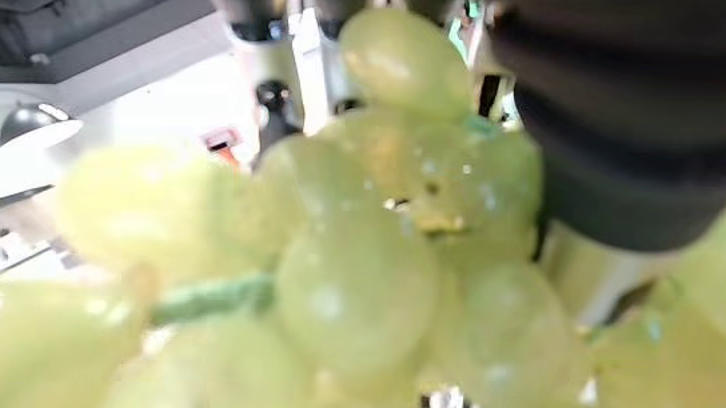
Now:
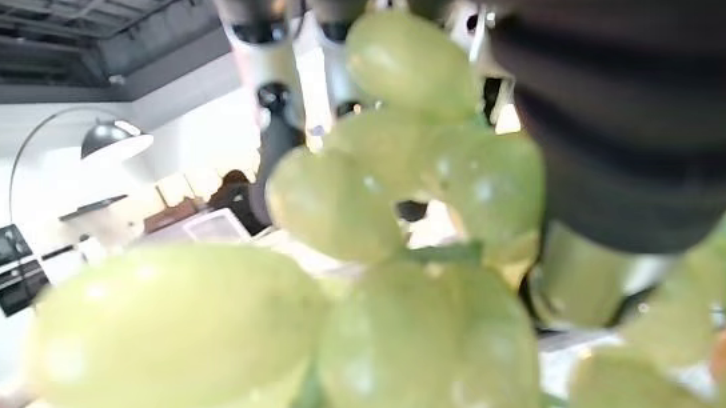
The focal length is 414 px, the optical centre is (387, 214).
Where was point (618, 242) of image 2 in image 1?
on the gripper
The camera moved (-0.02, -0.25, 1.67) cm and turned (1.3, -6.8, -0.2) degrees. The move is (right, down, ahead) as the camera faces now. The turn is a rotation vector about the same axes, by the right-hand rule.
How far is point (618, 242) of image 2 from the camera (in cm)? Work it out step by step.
Match in image 1: it moves with the camera, so can't triangulate
Depth ≈ 6.1 cm
